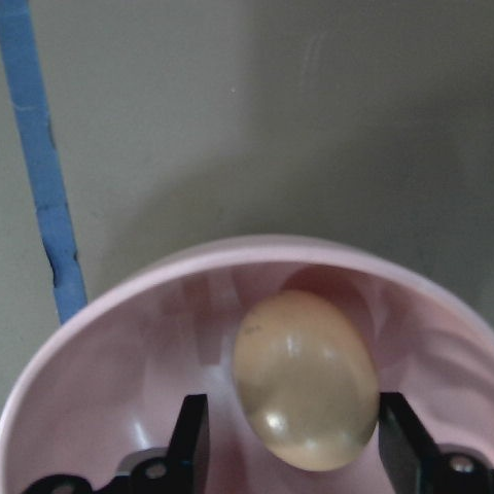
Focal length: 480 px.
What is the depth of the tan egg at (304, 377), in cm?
13.4
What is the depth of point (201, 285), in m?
0.145
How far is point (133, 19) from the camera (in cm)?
13.2
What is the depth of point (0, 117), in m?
0.139
